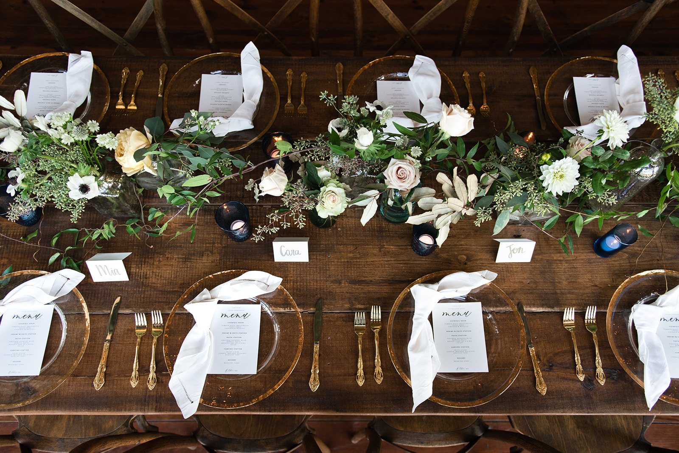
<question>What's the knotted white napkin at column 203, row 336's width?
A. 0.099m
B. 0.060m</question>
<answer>A. 0.099m</answer>
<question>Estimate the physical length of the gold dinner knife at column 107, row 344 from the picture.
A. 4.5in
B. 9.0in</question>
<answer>B. 9.0in</answer>
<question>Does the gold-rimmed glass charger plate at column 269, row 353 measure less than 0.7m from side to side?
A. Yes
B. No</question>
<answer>A. Yes</answer>
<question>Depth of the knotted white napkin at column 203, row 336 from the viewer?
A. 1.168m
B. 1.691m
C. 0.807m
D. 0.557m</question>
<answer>A. 1.168m</answer>
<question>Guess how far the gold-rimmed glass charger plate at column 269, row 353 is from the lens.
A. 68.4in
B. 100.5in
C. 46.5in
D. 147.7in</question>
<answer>C. 46.5in</answer>
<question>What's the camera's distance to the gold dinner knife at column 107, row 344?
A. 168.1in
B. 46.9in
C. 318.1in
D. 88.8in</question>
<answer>B. 46.9in</answer>
